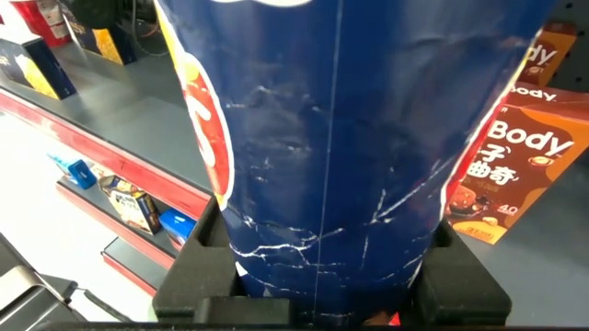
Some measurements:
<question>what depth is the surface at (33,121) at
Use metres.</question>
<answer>Depth: 0.563 metres.</answer>
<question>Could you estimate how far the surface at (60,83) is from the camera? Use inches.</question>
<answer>It's roughly 21.2 inches from the lens.</answer>
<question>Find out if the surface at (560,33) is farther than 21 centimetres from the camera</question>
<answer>yes</answer>
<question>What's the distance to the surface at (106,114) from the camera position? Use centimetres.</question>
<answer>The surface at (106,114) sits about 51.7 centimetres away.</answer>
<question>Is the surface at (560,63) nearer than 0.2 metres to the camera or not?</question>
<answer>no</answer>
